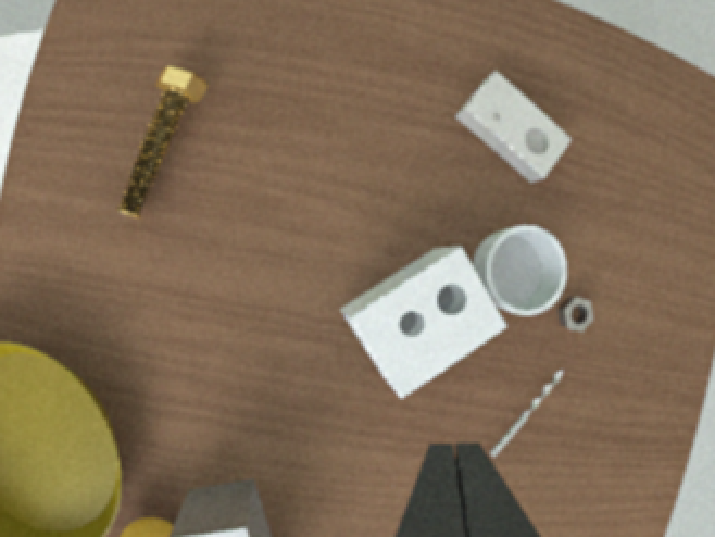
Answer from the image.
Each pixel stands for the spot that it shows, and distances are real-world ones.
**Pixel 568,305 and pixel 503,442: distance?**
0.09 metres

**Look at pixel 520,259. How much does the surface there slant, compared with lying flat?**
0 deg

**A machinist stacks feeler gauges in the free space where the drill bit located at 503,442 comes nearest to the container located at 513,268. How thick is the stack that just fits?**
0.05 metres

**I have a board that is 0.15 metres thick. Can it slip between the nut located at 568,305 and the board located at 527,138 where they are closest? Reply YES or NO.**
NO

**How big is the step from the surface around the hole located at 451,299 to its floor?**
0.02 metres

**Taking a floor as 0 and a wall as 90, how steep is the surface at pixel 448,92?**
0 deg

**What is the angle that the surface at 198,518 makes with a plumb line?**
0 deg

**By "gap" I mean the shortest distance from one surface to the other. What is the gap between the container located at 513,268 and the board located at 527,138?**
0.03 metres

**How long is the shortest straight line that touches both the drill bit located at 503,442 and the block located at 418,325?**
0.07 metres

